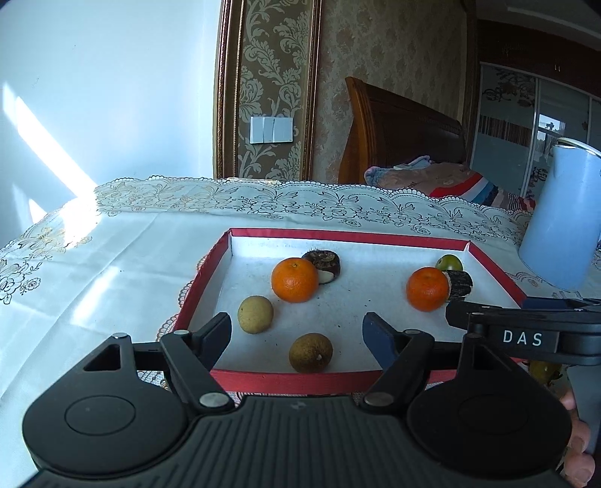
> Is the claim 'the round brown-green fruit near (310, 354) is nearer the camera than the green fruit near (449, 261)' true?
yes
> Sweeping your eyes across this photo in one direction, from which side, right or left, should you start so that the yellow-green fruit near (255, 312) is seen before the green fruit near (449, 261)?
left
